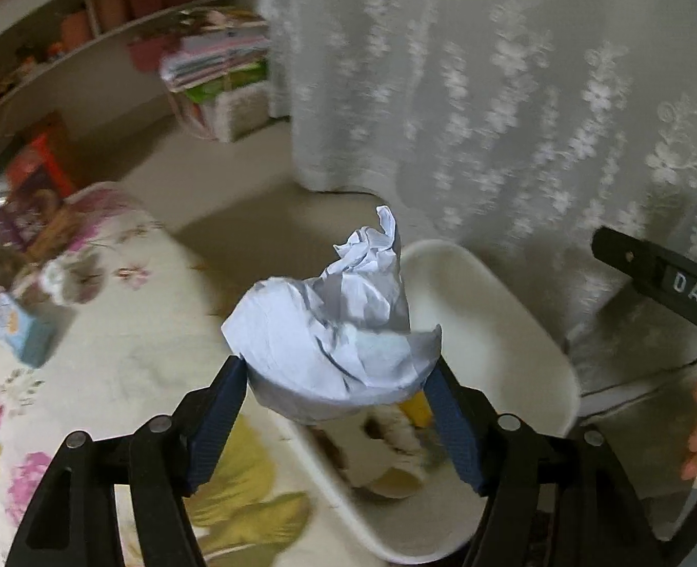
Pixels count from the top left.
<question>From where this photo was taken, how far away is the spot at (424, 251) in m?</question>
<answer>0.304 meters</answer>
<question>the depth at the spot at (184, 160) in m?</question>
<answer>0.809 meters</answer>
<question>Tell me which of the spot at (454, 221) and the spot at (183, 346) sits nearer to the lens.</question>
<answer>the spot at (183, 346)</answer>
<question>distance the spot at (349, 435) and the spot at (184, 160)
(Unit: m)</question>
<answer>0.869 meters</answer>
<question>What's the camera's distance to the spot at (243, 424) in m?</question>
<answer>0.205 meters</answer>
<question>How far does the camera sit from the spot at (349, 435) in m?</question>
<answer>0.367 meters</answer>
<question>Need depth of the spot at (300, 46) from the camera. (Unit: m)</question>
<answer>0.420 meters</answer>
